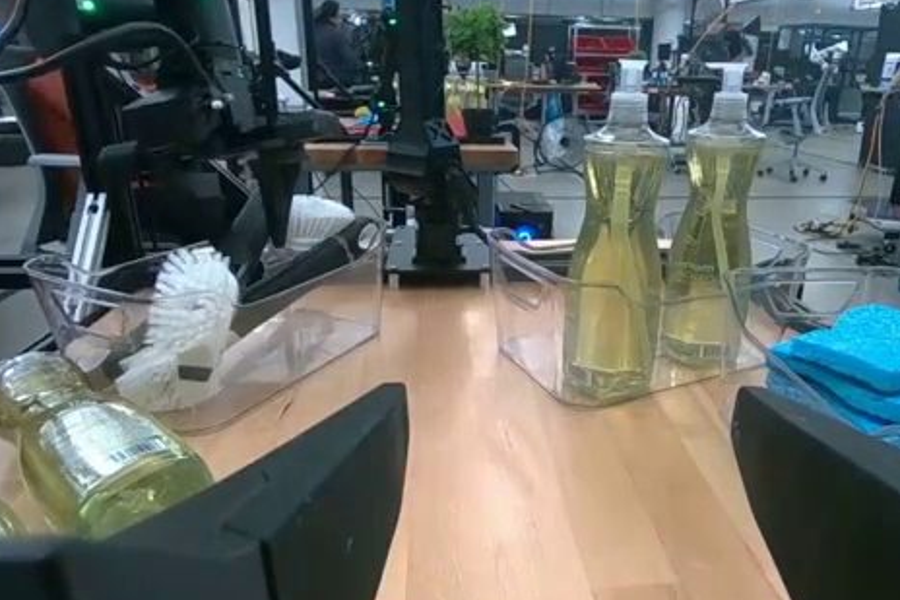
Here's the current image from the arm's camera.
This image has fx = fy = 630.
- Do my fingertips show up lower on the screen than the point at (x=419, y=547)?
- No
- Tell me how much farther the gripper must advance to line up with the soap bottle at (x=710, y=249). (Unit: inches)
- Roughly 16.3in
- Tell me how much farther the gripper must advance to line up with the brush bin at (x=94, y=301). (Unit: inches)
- Roughly 11.7in
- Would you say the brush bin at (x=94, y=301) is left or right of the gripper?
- Left
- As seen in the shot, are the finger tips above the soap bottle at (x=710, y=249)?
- No
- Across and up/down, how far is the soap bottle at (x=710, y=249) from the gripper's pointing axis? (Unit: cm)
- Right by 15.4cm and down by 7.2cm
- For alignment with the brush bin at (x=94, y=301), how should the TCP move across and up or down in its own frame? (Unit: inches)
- Left by 11.4in and down by 3.1in
